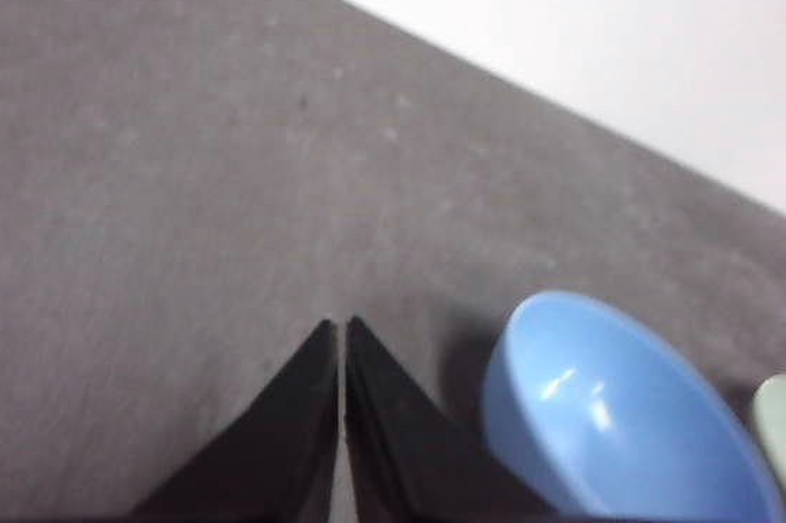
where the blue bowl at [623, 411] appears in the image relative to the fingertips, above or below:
below
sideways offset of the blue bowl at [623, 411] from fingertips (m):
right: 0.142
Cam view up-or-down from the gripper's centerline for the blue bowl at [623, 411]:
down
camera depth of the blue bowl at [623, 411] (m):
0.331
